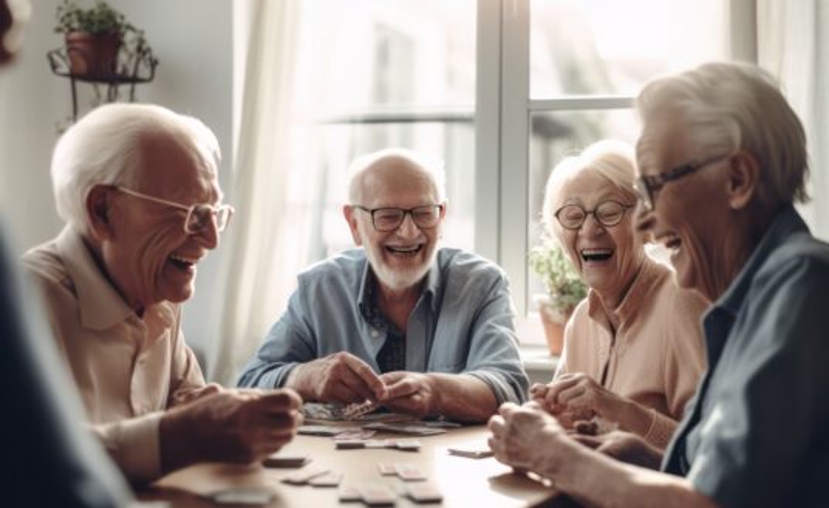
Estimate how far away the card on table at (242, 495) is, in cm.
161.2
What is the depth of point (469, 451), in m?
2.07
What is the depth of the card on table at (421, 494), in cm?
165.7
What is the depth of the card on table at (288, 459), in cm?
187.0
